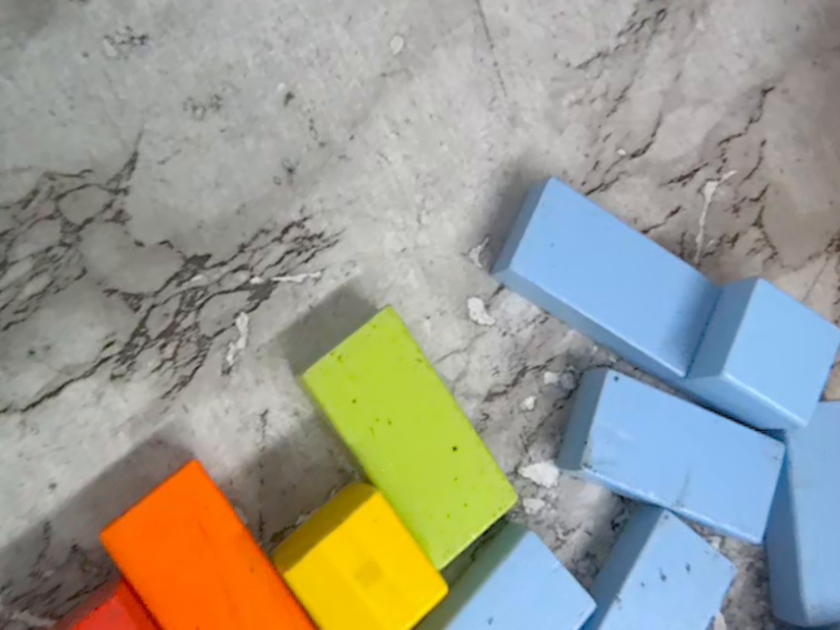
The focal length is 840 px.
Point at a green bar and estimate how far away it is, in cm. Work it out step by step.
Pixel: (379, 391)
Endpoints: (344, 341), (478, 535)
Span in the image = √((478 - 344)² + (535 - 341)²) = 236 px
Actual span ≈ 5.8 cm
Depth = focal length × actual span / span in the image = 840 × 5.8 / 236 = 20.6 cm
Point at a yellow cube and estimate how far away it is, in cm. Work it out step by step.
Pixel: (363, 579)
Endpoints: (310, 613), (413, 538)
Span in the image = √((413 - 310)² + (613 - 538)²) = 127 px
Actual span ≈ 2.9 cm
Depth = focal length × actual span / span in the image = 840 × 2.9 / 127 = 19.2 cm
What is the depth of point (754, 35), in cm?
26.1
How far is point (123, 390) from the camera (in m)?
0.21
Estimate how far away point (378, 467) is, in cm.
21.0
